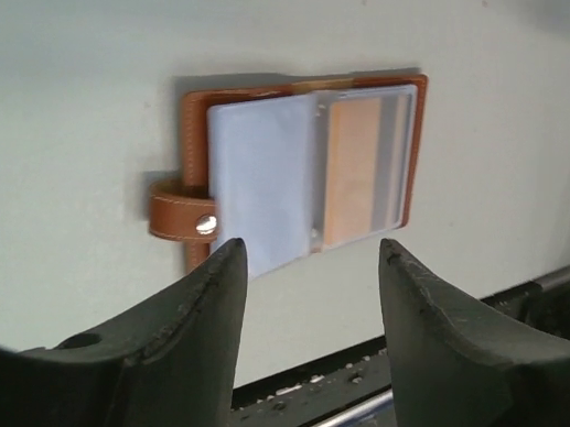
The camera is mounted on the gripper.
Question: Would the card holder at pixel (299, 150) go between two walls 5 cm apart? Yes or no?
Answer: No.

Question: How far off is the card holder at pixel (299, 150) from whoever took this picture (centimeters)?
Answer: 24.5

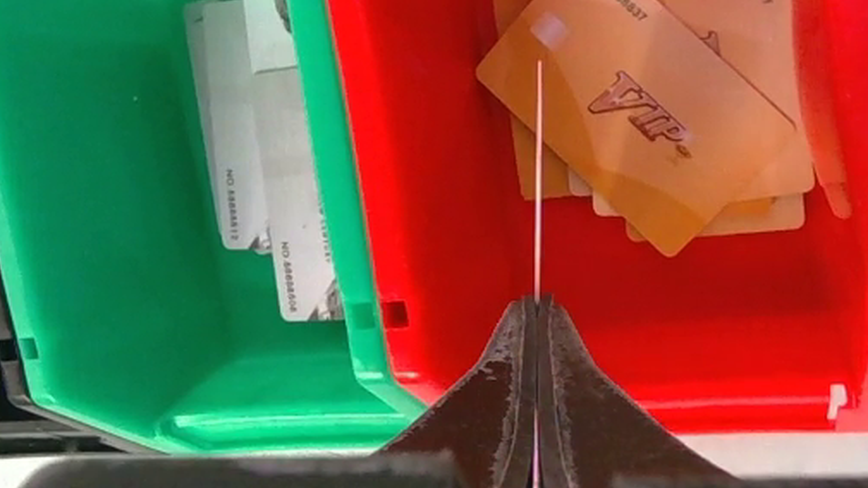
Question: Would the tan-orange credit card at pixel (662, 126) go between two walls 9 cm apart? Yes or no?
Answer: Yes.

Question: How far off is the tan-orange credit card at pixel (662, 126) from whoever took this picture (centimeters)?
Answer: 22.5

